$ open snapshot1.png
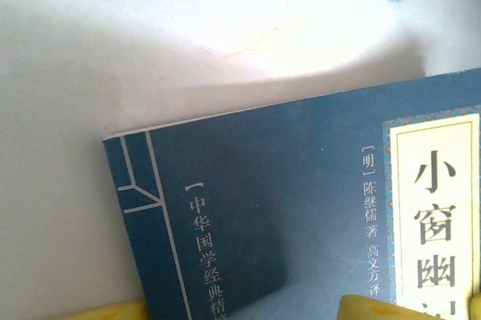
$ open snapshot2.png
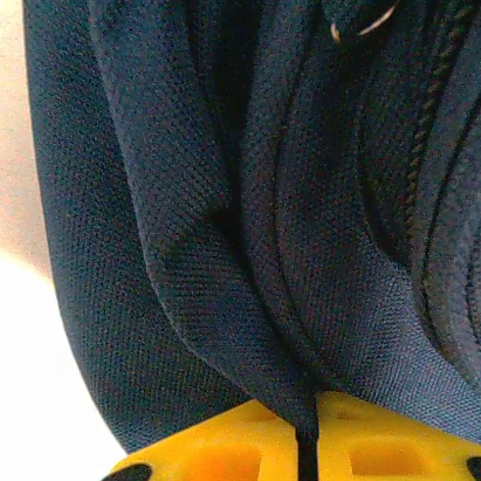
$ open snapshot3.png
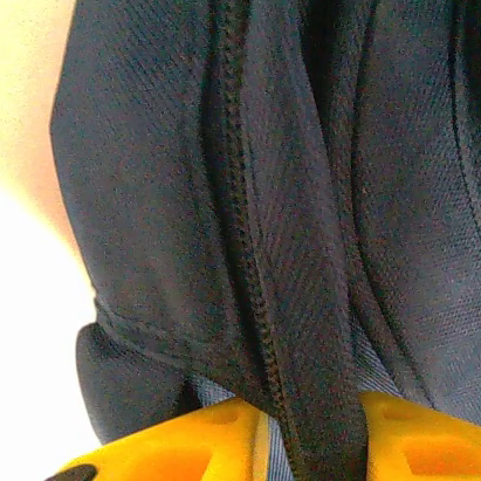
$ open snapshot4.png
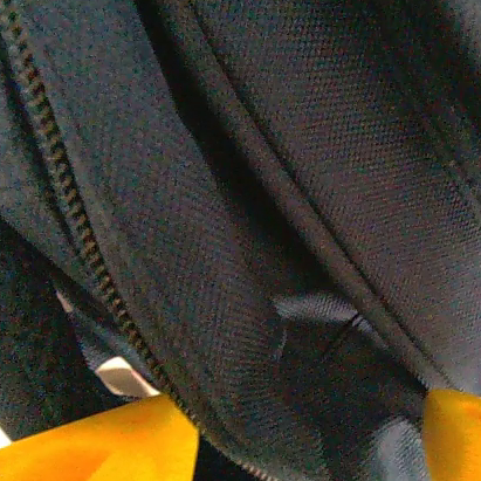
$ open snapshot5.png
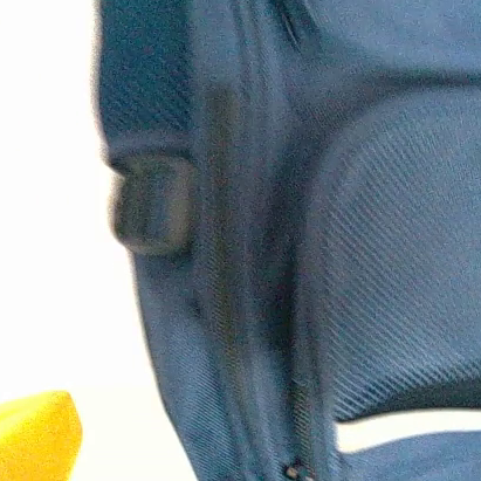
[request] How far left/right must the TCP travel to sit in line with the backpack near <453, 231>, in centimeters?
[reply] right by 5.3 centimetres
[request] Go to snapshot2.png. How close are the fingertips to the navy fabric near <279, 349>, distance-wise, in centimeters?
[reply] around 1.8 centimetres
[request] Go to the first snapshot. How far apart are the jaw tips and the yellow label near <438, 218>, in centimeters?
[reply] around 7.4 centimetres
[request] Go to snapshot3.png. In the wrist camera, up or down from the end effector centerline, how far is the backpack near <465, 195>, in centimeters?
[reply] up by 3.9 centimetres
